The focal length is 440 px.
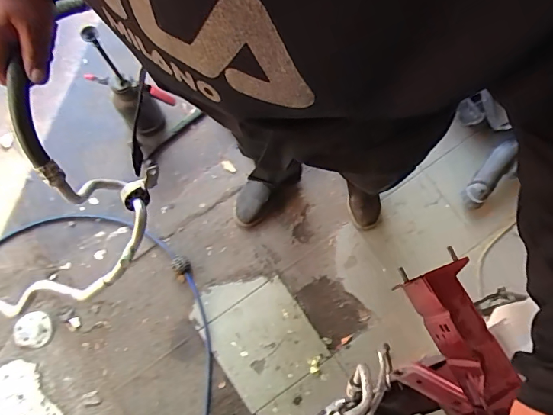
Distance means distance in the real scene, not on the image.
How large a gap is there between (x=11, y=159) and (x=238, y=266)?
0.85m

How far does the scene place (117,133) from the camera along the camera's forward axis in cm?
154.1

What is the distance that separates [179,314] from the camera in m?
1.42

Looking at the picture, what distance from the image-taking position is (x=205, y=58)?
0.921 ft

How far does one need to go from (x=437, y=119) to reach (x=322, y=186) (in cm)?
84.4

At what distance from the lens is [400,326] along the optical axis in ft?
4.57

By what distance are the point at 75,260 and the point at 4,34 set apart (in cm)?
107.0

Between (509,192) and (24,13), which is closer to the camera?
(24,13)

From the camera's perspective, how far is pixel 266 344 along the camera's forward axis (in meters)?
1.39

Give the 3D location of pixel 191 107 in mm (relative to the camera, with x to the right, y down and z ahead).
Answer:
(-292, -342, 1535)

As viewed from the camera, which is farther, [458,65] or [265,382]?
[265,382]

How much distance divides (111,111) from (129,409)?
3.186ft

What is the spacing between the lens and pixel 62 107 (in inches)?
57.10

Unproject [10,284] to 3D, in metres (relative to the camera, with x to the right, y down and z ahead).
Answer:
(-0.835, 0.241, 1.423)

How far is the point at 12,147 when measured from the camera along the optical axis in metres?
1.56

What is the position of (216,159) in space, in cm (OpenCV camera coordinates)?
(-20.3, -16.1, 151.0)

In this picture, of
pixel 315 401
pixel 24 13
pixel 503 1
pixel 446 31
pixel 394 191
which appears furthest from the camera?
pixel 394 191

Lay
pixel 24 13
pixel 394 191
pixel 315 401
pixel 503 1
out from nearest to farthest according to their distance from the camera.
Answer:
pixel 503 1 < pixel 24 13 < pixel 315 401 < pixel 394 191

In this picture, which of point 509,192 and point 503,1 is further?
point 509,192

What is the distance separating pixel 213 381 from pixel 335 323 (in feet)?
1.37

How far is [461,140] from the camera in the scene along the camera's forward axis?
144.4cm

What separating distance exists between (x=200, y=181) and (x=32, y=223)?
1.801 feet

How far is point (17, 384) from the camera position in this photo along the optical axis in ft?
4.55
